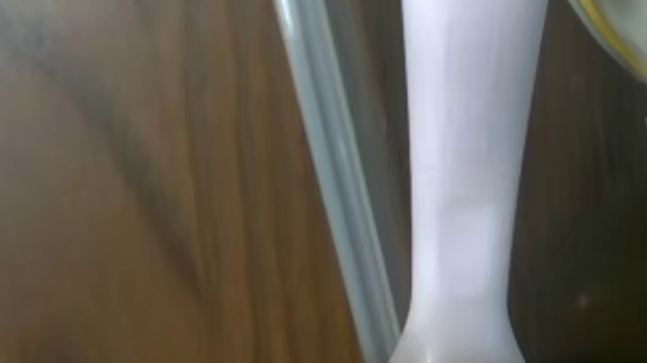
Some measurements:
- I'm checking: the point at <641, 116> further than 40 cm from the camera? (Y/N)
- N
